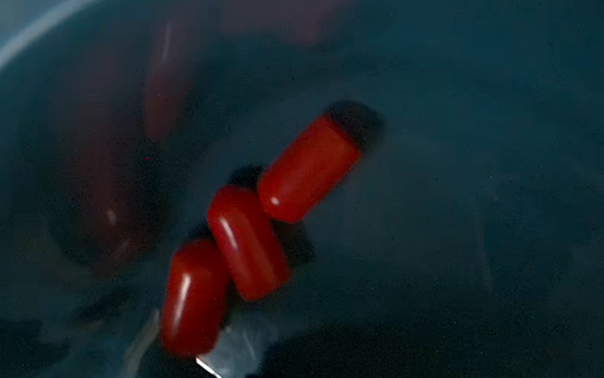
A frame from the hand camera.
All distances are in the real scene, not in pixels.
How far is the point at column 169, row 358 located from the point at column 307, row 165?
The distance of the point at column 169, row 358 from the point at column 307, row 165 is about 4.8 centimetres.
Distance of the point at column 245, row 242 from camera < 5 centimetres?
No
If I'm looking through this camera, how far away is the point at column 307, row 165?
The camera sees the point at column 307, row 165 at a depth of 9.1 centimetres.
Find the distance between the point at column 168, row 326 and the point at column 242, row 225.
Measured point to point, the point at column 168, row 326 and the point at column 242, row 225 are 2.4 centimetres apart.
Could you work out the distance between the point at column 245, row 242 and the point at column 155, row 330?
Going straight from the point at column 245, row 242 to the point at column 155, row 330 covers 2.9 centimetres.
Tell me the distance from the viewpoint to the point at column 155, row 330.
The point at column 155, row 330 appears at a camera distance of 10.6 centimetres.
